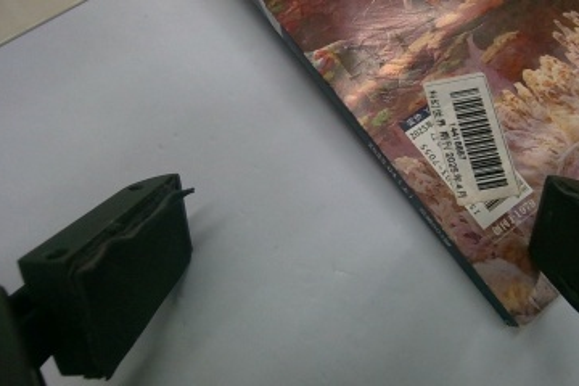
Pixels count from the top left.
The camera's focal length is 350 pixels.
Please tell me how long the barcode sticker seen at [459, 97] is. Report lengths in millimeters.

38 millimetres

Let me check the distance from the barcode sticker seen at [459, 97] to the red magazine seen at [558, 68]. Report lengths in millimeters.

37 millimetres

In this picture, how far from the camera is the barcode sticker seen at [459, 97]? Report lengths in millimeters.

104 millimetres

